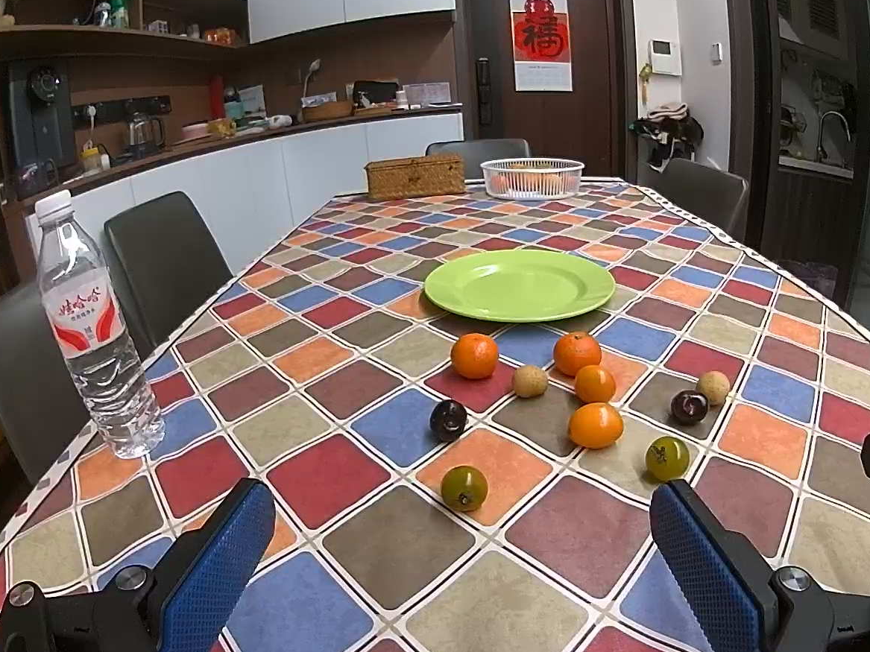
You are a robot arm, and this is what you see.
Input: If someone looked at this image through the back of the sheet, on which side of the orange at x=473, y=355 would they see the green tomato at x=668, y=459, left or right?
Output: left
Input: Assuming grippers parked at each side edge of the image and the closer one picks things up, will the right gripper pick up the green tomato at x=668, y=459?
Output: yes
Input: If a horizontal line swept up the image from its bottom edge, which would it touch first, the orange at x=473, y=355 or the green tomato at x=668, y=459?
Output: the green tomato
